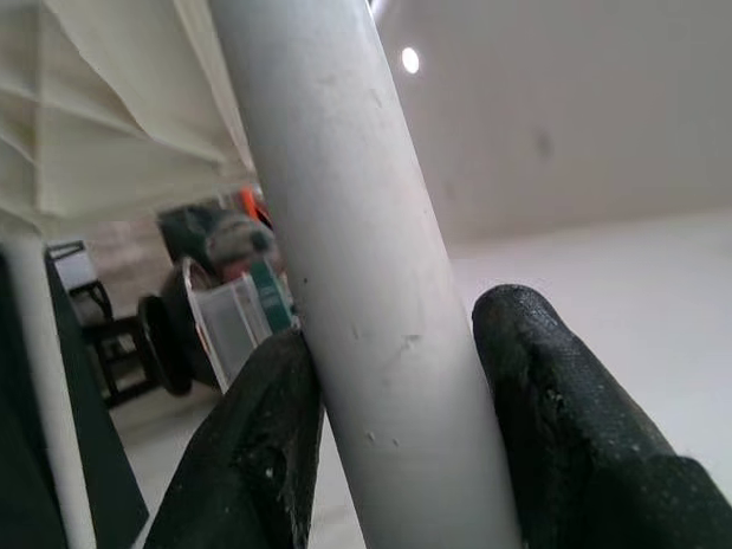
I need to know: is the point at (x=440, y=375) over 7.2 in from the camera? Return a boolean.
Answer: false
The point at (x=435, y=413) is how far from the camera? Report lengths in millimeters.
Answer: Estimated at 76 mm.
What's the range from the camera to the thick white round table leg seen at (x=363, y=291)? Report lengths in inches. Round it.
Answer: I'd estimate 3 in.
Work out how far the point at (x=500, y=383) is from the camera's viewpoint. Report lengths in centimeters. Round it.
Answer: 8 cm.
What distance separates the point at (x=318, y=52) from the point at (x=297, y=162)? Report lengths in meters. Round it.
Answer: Estimated: 0.02 m.
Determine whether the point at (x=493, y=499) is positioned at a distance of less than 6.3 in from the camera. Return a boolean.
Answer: true
